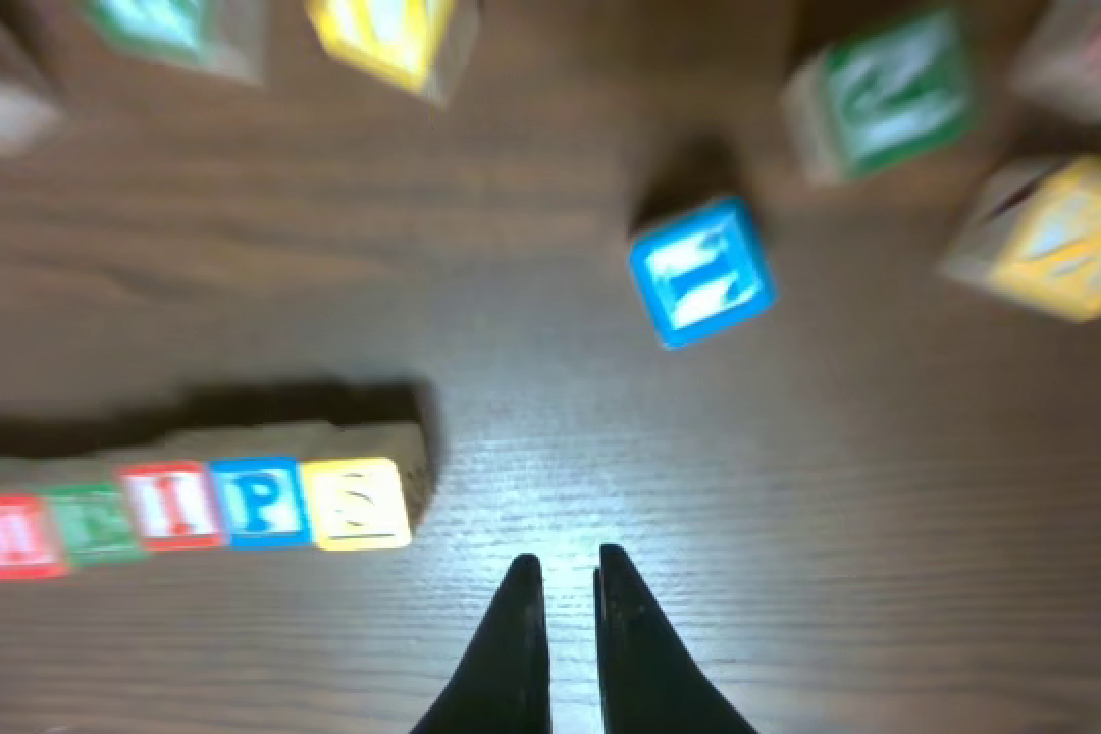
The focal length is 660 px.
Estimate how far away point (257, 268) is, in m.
0.216
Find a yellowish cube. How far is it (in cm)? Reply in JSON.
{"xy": [1075, 223], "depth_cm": 16.2}
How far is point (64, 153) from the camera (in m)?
0.212
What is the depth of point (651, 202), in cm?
20.0
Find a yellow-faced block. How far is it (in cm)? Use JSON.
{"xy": [349, 486], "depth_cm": 19.9}
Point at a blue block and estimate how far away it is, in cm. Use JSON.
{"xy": [700, 268], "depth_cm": 17.4}
